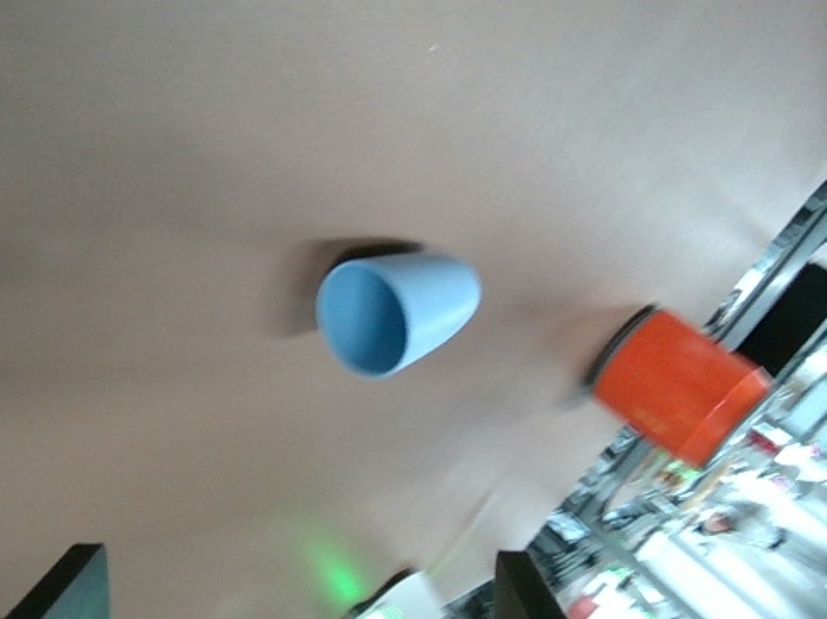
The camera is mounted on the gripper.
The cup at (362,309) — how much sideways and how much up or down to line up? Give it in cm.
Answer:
right: 2.3cm, up: 5.6cm
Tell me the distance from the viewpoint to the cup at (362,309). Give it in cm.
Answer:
45.8cm
